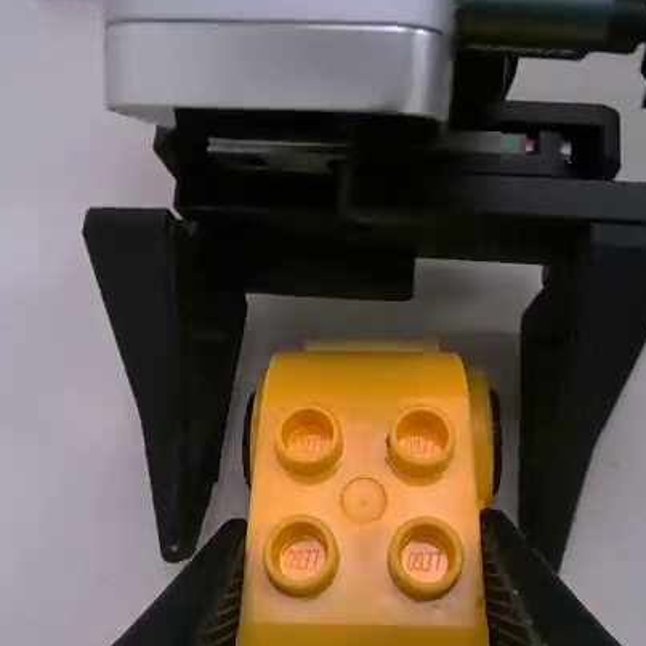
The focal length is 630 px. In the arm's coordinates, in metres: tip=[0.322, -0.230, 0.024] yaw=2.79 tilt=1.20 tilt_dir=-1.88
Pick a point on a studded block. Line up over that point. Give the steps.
Studded block: at (364, 494)
Spot straight below the gripper: (363, 550)
Error right in the picture: about 0.002 m
Error up in the picture: about 0.003 m
Picture right, in the arm's axes = (cos(yaw), sin(yaw)) = (cos(2.79), sin(2.79)) = (-0.939, 0.344)
Picture up, in the arm's axes = (-sin(yaw), cos(yaw)) = (-0.344, -0.939)
Move = error right * picture right + error up * picture up = 0.002 * (-0.939, 0.344) + 0.003 * (-0.344, -0.939) = (-0.003, -0.002) m
New position = tip + move = (0.322, -0.230) + (-0.003, -0.002) = (0.319, -0.232) m
Length of the move = sqrt((-0.003)^2 + (-0.002)^2) = 0.004 m
Lined up before moving (within 0.02 m)? 0.004 < 0.02, so yes
